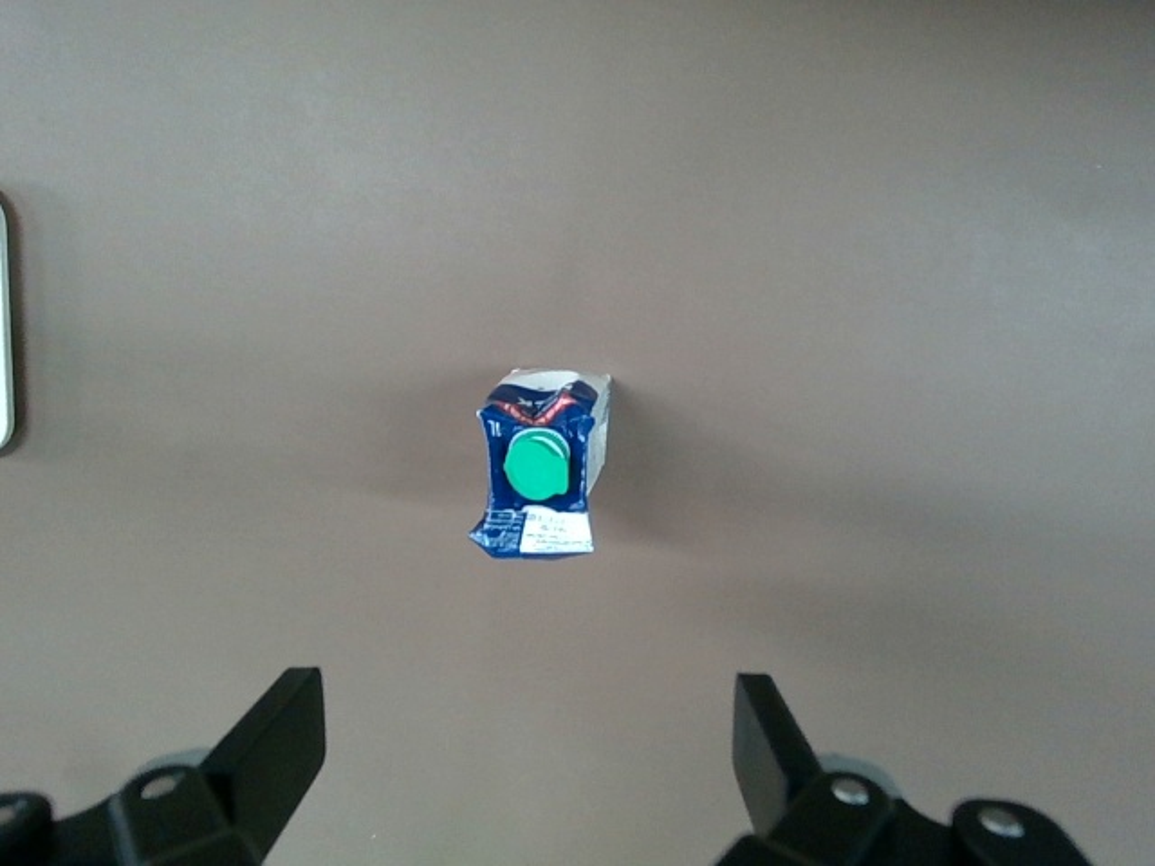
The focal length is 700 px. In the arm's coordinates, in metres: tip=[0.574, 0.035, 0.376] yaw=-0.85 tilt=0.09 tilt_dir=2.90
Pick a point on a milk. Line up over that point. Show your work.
Milk: at (538, 468)
Where the gripper would land: (582, 501)
Offset right in the image ≈ -0.020 m
Offset up in the image ≈ 0.017 m
Image right, in the arm's axes = (cos(yaw), sin(yaw)) = (cos(-0.85), sin(-0.85)) = (0.660, -0.751)
Image up, in the arm's axes = (-sin(yaw), cos(yaw)) = (0.751, 0.660)
Move = offset right · image right + offset up · image up = -0.020 · (0.660, -0.751) + 0.017 · (0.751, 0.660) = (0.000, 0.026) m
Goal = tip + move = (0.574, 0.035) + (0.000, 0.026) = (0.574, 0.061) m
Length of the move = √(0.000² + 0.026²) = 0.026 m
Lined up before the move (within 0.02 m)? 0.026 ≥ 0.02, so no
